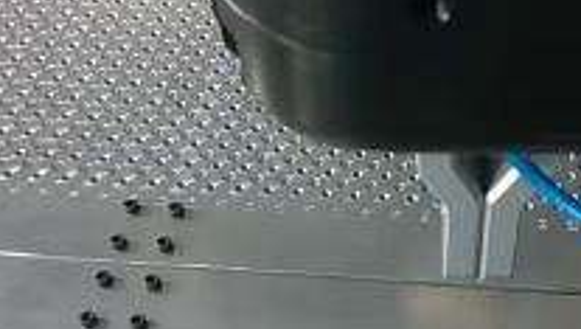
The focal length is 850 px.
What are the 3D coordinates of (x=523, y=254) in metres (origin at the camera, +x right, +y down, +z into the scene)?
(0.151, 0.058, 0.539)

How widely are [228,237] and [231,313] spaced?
60mm

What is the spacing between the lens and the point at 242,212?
0.586m

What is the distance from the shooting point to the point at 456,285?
52.7 centimetres

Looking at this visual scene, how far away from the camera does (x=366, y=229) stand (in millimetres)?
566

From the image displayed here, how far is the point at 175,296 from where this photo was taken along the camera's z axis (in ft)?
1.780

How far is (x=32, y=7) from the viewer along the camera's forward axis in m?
0.765

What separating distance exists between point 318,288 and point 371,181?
97 millimetres

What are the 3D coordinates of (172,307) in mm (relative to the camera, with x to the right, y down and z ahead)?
(-72, 88, 536)

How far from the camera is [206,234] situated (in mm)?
574

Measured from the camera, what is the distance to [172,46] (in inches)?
28.19

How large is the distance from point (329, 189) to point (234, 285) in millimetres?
98

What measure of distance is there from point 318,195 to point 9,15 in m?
0.331

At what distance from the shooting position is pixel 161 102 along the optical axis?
0.670 m

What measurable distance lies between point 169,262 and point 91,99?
0.176 metres

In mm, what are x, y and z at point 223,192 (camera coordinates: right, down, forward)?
(-46, 20, 600)

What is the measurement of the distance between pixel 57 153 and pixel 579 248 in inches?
14.61

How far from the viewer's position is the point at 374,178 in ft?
1.956
